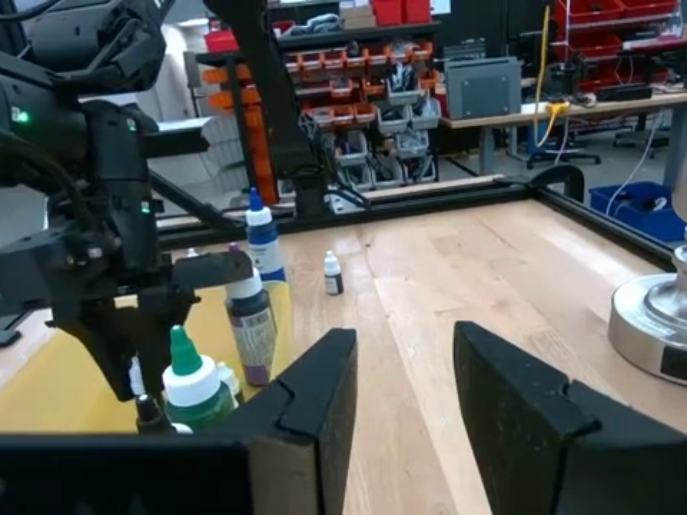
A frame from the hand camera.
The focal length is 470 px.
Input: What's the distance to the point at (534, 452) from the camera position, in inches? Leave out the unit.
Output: 2.6
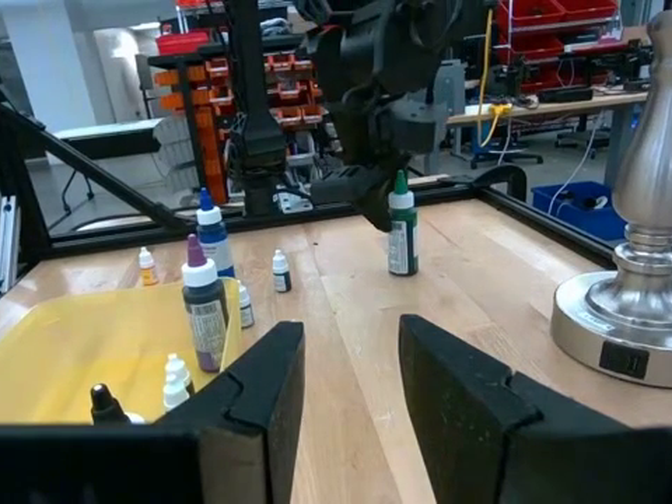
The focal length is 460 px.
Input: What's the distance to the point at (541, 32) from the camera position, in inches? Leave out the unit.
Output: 144.8
